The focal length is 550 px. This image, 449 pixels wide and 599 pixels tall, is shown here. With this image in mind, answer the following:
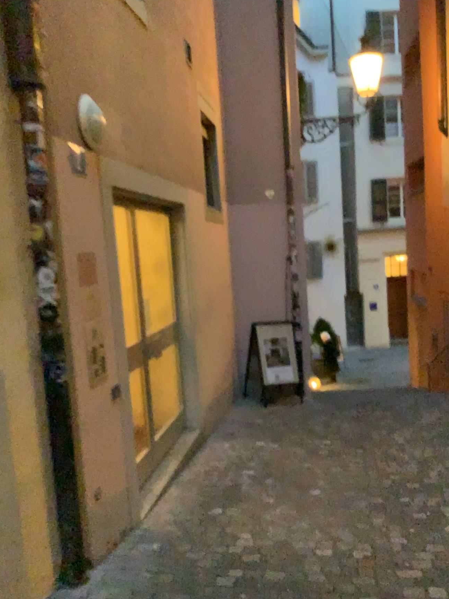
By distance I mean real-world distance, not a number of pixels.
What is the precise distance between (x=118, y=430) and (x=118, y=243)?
120 centimetres

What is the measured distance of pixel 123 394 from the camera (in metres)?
3.56

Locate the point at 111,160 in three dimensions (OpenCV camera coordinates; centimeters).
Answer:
(-73, -89, 355)

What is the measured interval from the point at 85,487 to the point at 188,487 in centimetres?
150

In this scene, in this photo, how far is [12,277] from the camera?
2.44 meters

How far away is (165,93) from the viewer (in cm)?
482

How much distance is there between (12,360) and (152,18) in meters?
3.32

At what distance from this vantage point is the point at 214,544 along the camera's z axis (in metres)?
3.22

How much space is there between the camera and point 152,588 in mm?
2693

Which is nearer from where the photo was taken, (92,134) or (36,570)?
(36,570)

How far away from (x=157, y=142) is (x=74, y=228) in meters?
1.88

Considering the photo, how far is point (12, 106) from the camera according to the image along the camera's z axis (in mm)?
2480

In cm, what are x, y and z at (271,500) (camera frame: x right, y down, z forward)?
(34, 144, 394)

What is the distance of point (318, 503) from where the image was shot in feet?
12.6

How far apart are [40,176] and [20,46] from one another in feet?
1.89

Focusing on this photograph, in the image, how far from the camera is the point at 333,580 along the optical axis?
2.72m

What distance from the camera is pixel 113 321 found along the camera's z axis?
346 cm

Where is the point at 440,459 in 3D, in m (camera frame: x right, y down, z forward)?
(1.86, 1.38, 4.74)

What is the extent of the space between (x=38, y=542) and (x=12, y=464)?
0.46 meters
